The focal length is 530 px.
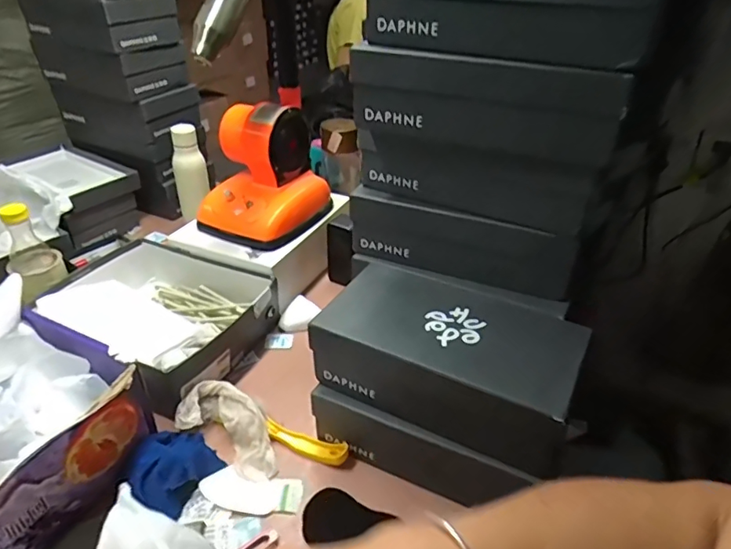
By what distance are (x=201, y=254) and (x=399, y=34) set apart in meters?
0.53

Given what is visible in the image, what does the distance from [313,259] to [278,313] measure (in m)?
0.13

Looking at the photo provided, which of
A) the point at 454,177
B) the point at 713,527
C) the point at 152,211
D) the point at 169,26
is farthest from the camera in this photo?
the point at 152,211

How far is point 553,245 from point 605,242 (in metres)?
0.40

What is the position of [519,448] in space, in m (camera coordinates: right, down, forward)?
(0.162, 0.183, 0.558)

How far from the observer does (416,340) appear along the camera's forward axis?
0.61 metres

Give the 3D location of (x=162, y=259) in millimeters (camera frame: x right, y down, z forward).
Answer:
(-378, -29, 990)

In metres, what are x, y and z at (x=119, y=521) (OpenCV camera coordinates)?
(-0.208, 0.209, 0.448)

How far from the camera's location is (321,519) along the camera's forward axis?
1.948 feet

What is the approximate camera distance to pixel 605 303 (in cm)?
107.9

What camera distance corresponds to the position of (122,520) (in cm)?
44.7

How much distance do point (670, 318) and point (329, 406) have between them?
780 millimetres

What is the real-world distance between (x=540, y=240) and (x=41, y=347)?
0.65m

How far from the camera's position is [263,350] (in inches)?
34.48

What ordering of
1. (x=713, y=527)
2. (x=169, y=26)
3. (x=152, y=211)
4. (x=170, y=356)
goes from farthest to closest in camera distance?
1. (x=152, y=211)
2. (x=169, y=26)
3. (x=170, y=356)
4. (x=713, y=527)

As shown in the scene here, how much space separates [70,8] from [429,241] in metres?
0.79

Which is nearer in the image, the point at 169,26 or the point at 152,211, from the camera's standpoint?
the point at 169,26

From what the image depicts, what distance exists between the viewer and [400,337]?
613mm

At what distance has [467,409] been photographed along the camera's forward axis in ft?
1.87

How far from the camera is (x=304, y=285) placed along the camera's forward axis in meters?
0.95

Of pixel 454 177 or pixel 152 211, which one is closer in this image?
pixel 454 177

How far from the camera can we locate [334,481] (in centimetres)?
68.0

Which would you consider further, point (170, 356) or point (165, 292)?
point (165, 292)
